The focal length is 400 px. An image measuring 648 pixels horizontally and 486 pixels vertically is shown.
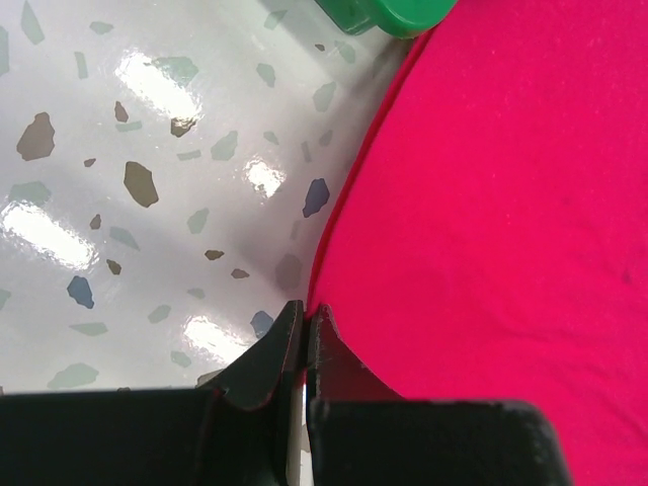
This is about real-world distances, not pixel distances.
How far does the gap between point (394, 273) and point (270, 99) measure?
11.4 cm

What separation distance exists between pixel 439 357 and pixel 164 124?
0.650 feet

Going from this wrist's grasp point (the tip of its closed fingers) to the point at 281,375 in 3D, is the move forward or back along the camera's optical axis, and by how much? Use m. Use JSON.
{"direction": "back", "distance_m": 0.067}

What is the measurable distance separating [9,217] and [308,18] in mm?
162

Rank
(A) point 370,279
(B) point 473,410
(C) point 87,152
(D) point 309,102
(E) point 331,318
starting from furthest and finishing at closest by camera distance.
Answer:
1. (A) point 370,279
2. (D) point 309,102
3. (C) point 87,152
4. (E) point 331,318
5. (B) point 473,410

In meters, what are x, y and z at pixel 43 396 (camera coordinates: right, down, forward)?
(-0.025, 0.013, 0.033)

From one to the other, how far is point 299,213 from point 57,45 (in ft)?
0.411

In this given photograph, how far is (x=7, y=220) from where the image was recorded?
16.4cm

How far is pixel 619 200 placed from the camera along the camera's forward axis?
0.256 meters

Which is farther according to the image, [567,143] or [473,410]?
[567,143]

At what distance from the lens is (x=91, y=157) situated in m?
0.171

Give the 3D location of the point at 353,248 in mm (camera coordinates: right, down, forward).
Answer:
(13, 1, 214)

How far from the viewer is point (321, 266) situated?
0.213 meters

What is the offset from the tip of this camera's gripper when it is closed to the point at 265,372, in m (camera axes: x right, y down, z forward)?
(-0.006, 0.002, -0.065)

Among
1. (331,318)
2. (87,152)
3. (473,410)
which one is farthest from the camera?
(87,152)

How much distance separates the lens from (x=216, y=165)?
7.46 inches

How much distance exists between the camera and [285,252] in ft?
0.683

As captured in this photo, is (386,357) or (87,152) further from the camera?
(386,357)

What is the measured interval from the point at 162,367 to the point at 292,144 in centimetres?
12.9

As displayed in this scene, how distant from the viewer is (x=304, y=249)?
21.2cm

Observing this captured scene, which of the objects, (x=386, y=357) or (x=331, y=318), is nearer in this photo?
(x=331, y=318)

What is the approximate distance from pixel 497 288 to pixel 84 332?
227 millimetres

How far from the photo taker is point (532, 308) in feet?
0.825

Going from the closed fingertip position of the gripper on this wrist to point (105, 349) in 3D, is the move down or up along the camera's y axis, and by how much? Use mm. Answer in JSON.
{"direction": "down", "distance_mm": 25}

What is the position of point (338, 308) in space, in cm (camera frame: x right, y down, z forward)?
(0.4, 3.4, 21.8)

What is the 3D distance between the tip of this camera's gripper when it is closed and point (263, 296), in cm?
6.6

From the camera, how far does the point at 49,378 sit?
17.9cm
